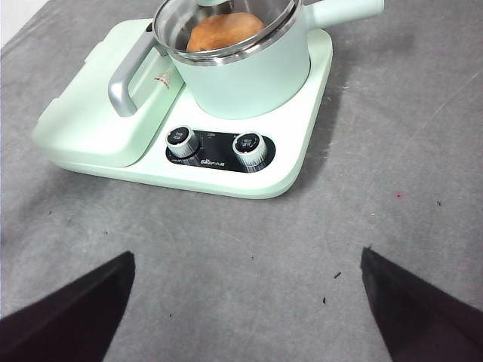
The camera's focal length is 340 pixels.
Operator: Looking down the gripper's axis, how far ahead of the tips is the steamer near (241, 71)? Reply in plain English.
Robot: The steamer near (241, 71): 25.3 centimetres.
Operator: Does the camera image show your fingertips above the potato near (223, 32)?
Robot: No.
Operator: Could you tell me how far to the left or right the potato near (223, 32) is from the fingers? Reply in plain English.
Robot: 2.5 centimetres to the left, more or less.
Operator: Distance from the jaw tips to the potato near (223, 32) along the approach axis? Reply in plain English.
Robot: 28.3 centimetres in the pointing direction.
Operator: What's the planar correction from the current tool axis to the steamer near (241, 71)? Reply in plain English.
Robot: It's 0.6 centimetres to the left and 5.0 centimetres up.
